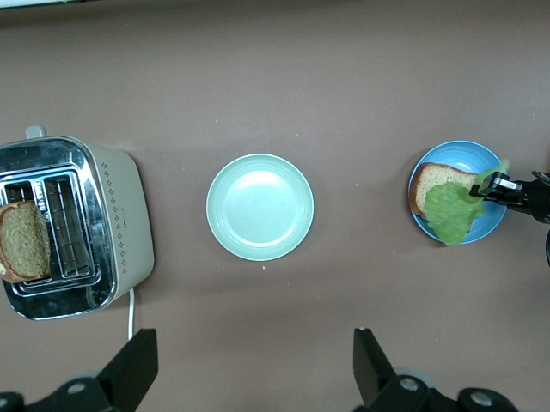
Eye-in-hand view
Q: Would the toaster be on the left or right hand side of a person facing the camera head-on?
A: right
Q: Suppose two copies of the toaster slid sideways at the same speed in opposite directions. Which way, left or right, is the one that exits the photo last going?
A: right
